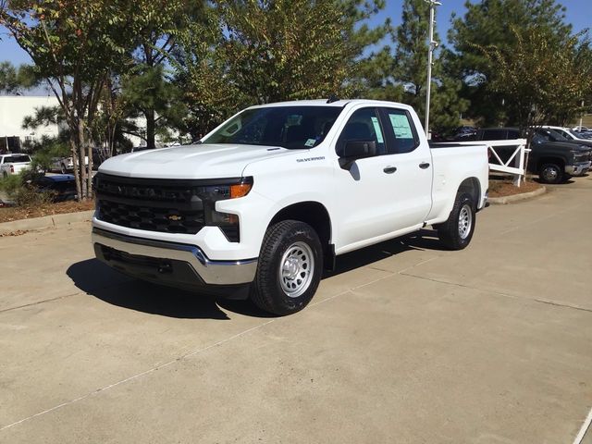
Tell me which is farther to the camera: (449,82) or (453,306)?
(449,82)

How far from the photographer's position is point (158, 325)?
4617 millimetres

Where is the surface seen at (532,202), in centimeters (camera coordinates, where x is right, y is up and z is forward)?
(581, 49, 1319)

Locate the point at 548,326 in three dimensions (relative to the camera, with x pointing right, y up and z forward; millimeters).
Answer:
(2198, -916, 4676)

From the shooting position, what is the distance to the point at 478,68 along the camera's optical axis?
24969 mm

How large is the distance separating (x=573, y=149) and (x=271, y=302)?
616 inches

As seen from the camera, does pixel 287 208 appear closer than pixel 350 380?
No

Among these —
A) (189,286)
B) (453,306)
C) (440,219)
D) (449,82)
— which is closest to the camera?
(189,286)

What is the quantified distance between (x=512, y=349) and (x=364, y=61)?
1848 centimetres

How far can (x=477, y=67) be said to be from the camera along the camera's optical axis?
81.7 feet

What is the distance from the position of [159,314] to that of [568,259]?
5346 millimetres

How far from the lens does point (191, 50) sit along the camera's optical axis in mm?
14109

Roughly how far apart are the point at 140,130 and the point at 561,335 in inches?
717

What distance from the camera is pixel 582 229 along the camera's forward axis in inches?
368

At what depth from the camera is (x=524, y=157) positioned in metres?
17.2

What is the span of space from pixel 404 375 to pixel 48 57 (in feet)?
28.6

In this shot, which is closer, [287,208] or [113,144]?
[287,208]

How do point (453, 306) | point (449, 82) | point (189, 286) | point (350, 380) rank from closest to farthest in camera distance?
point (350, 380), point (189, 286), point (453, 306), point (449, 82)

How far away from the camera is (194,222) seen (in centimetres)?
425

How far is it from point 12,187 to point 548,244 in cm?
933

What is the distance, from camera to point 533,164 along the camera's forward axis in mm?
18109

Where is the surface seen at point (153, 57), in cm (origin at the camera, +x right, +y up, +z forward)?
(-546, 627, 2048)

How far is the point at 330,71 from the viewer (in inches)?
468
